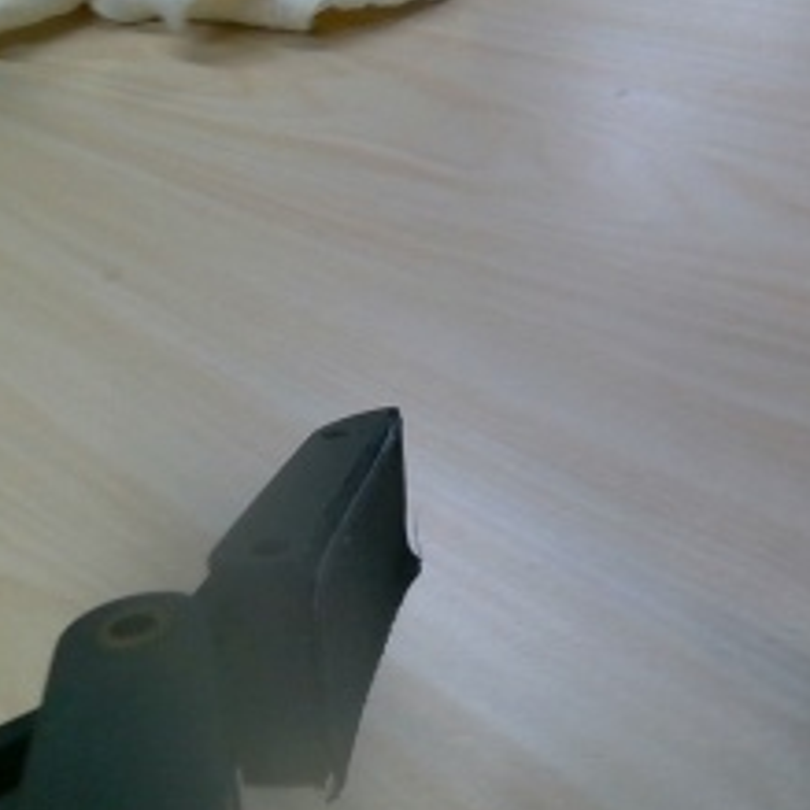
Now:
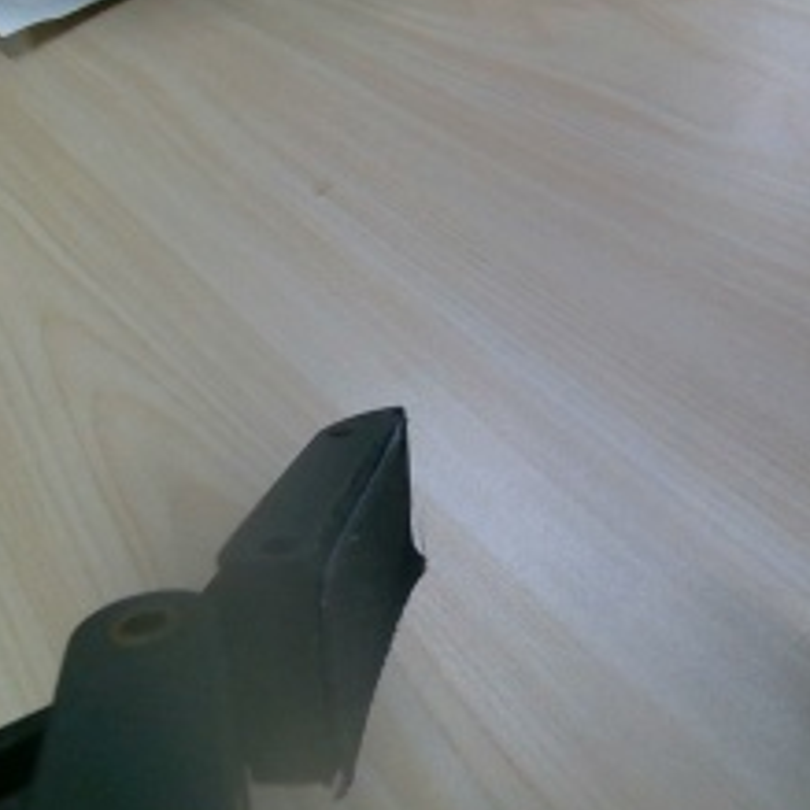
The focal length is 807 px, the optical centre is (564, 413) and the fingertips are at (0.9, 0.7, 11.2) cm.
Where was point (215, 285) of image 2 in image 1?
[7, 380]
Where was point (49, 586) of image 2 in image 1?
out of view
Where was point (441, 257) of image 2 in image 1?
[231, 322]
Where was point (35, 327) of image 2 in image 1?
out of view
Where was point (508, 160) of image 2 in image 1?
[291, 224]
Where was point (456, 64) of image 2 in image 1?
[238, 142]
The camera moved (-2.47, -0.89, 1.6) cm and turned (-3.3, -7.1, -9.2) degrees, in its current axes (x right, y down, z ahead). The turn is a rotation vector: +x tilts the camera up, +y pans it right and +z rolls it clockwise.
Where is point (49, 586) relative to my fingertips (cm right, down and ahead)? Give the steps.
Same point in image 1: out of view, so can't triangulate
Estimated depth ≈ 16.4 cm
Right of the camera ≈ -10.6 cm
Down from the camera ≈ 3.6 cm
Offset = (right, down, depth) - fingertips = (-10.6, 3.6, 16.4) - (0.9, 0.7, 11.2) = (-11.5, 2.9, 5.2) cm
Between the fingers? no
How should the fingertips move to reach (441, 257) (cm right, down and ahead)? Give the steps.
Same point in image 1: (231, 322)
Lens distortion: small
Corrected for the turn = (231, 322) rotated by (3.3, 7.1, 9.2) degrees = (361, 237)
Shift in x = 361 - 441 = -80 px
Pixels from centre = 361 - 564 = -203 px
Depth = (focal length × move right - pixels from centre × move ahead) / shift = (807 × (-2.47) - (-203) × 1.6) / (-80) = (-1993.29 - (-324.8)) / (-80) = -1668.49 / (-80) = 20.9 cm
Right of the camera = (x - centre x) × depth / focal length = (441 - 564) × 20.9 / 807 = -3.2 cm
Down from the camera = (y - centre y) × depth / focal length = (257 - 413) × 20.9 / 807 = -4.0 cm
Offset = (right, down, depth) - fingertips = (-3.2, -4.0, 20.9) - (0.9, 0.7, 11.2) = (-4.1, -4.7, 9.7) cm
Between the fingers? no
